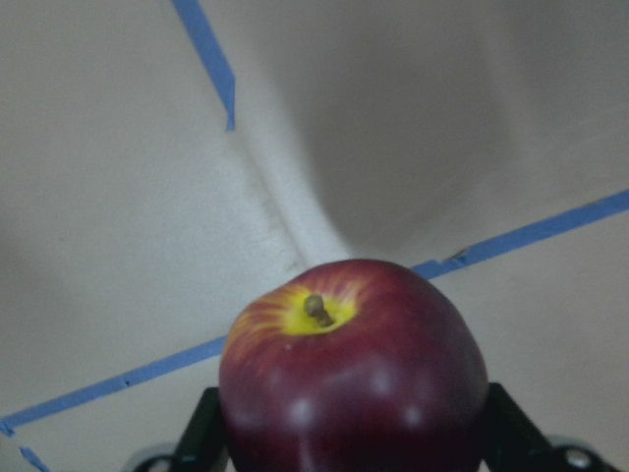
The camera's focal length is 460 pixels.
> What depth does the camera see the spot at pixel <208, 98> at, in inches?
7.9 in
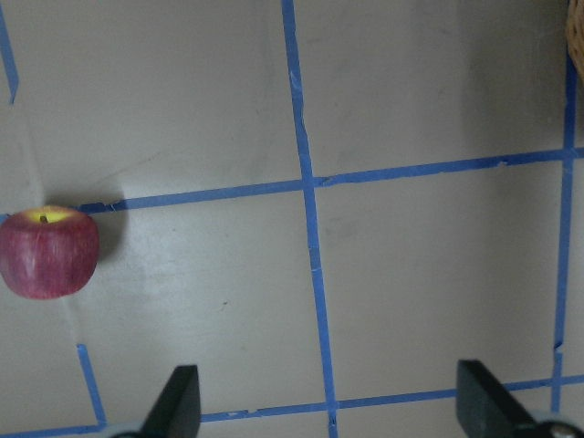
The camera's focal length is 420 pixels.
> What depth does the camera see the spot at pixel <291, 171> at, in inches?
15.1 in
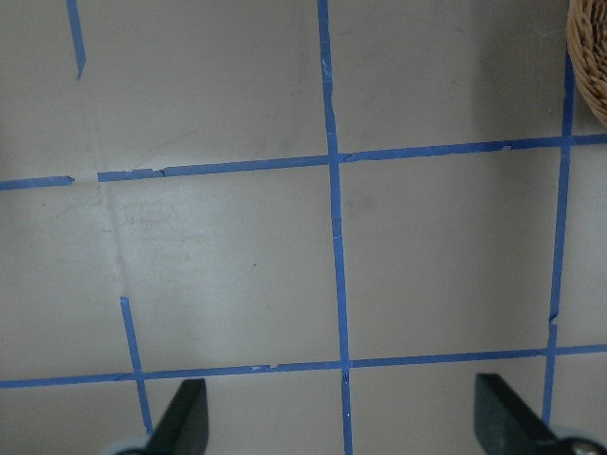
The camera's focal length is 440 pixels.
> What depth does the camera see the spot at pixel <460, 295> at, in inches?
19.3 in
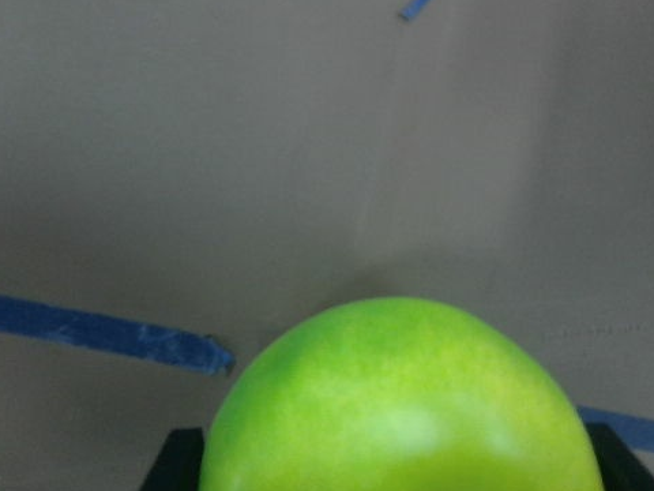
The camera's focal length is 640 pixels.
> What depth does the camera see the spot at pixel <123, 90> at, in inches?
6.9 in
